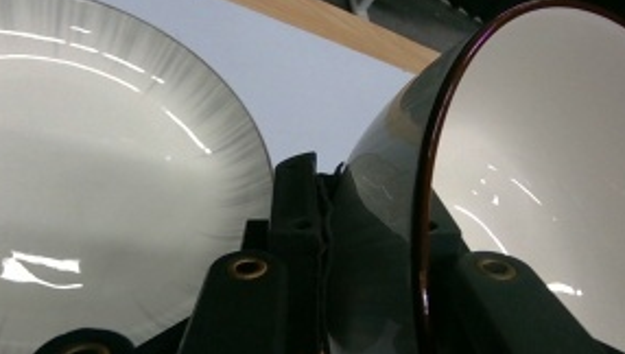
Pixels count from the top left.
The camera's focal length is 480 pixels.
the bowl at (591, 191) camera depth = 175 mm.
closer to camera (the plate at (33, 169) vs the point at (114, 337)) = The point at (114, 337).
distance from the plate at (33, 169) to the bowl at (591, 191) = 221 mm.
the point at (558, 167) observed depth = 176 mm.
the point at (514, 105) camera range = 165 mm.
